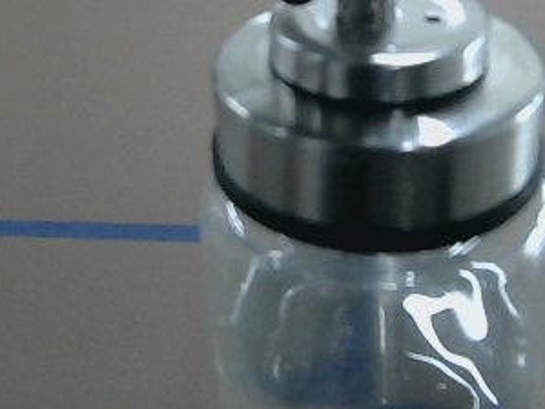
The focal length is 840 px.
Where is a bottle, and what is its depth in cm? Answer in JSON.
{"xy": [380, 225], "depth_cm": 11.3}
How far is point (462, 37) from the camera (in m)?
0.120
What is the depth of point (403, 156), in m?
0.108
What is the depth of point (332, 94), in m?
0.115
